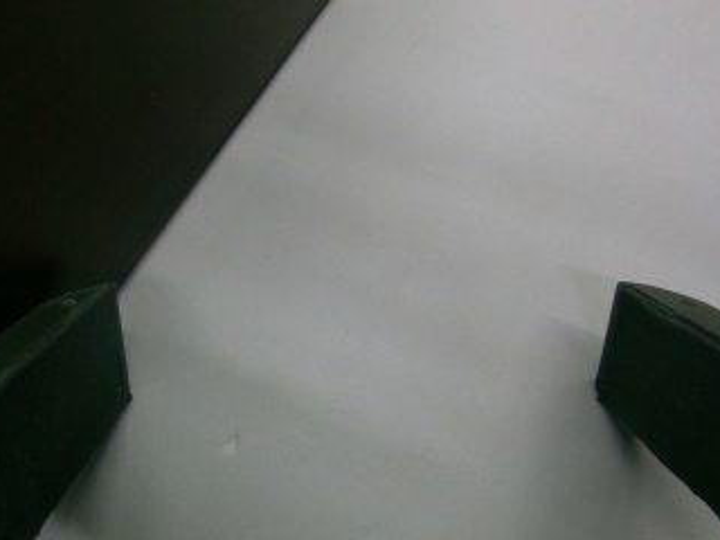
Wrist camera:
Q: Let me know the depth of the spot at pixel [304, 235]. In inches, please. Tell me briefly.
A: The range from the camera to the spot at pixel [304, 235] is 5 inches.
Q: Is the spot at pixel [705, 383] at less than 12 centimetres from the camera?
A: yes
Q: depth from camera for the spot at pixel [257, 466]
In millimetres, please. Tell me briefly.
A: From the lens, the spot at pixel [257, 466] is about 104 millimetres away.
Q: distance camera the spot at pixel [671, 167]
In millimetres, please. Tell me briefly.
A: The spot at pixel [671, 167] has a depth from the camera of 141 millimetres.
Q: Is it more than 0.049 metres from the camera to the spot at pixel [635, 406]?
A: yes
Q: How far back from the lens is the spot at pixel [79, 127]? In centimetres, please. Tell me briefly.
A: Relative to the camera, the spot at pixel [79, 127] sits at a depth of 9 centimetres.
